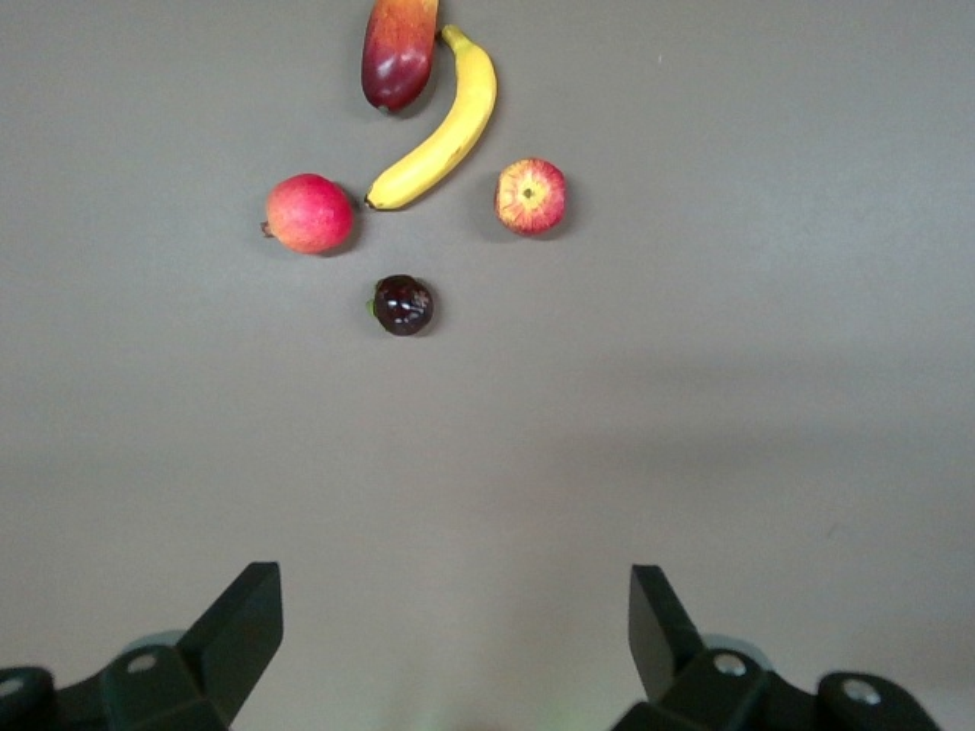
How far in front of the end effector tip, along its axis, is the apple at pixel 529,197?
0.40 m in the pointing direction.
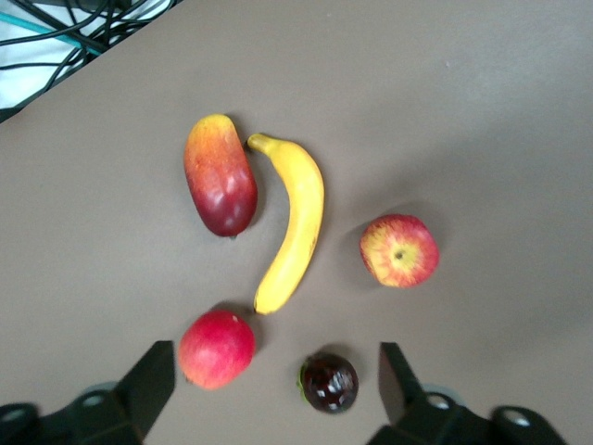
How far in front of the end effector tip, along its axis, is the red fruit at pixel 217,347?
0.18 m in the pointing direction.
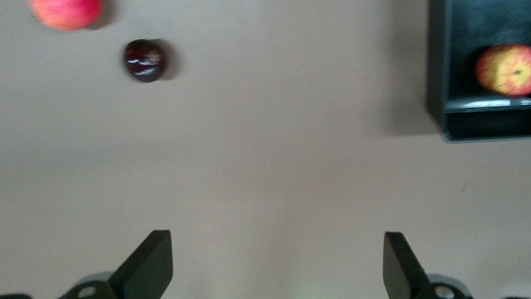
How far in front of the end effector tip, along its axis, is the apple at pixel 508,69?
0.29 m in the pointing direction.
